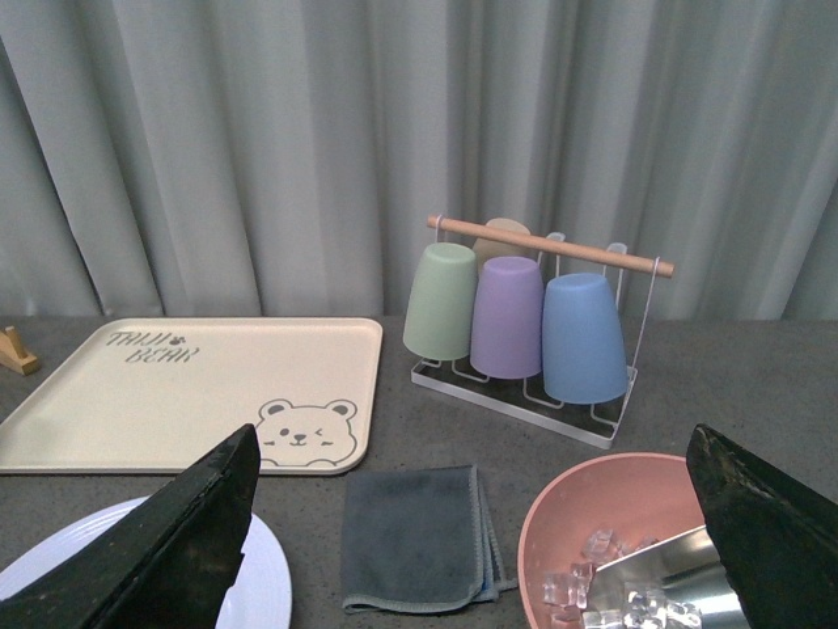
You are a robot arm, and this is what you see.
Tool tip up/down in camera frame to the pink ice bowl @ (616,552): down
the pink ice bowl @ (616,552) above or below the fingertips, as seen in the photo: below
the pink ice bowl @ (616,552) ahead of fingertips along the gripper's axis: 16 cm
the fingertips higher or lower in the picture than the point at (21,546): higher
